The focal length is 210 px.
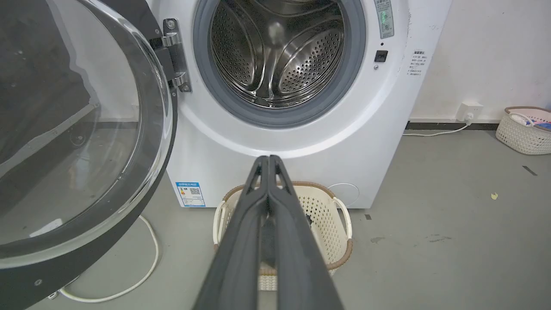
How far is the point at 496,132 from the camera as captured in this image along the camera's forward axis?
1.031 meters

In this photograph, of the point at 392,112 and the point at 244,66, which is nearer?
the point at 392,112

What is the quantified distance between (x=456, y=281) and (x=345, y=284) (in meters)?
0.291

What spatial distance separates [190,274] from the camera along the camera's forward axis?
1.761ft

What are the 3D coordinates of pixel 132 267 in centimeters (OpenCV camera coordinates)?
(-37.7, 31.3, 54.9)

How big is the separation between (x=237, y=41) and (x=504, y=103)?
1353 mm

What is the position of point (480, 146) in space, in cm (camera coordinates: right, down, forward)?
(100.9, -2.4, 97.7)

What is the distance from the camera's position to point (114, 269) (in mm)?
545

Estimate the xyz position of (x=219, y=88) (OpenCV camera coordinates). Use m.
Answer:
(-0.119, -0.137, 0.459)

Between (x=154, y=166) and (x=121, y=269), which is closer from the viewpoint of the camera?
(x=154, y=166)

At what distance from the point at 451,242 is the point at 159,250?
85.3 cm

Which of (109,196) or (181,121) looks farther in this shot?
(181,121)

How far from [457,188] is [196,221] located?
0.952 meters

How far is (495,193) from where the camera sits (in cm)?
74.4

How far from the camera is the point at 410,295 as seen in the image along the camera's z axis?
0.491m

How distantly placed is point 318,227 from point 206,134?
401 mm

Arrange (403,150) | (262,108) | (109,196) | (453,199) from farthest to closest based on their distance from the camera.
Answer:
(403,150) → (453,199) → (262,108) → (109,196)

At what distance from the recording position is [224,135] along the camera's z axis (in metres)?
0.528

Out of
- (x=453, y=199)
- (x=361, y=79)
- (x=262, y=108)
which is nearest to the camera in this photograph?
(x=361, y=79)

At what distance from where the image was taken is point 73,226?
0.822 feet

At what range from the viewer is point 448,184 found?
788mm

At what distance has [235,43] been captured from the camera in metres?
0.645

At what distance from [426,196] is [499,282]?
30.1cm
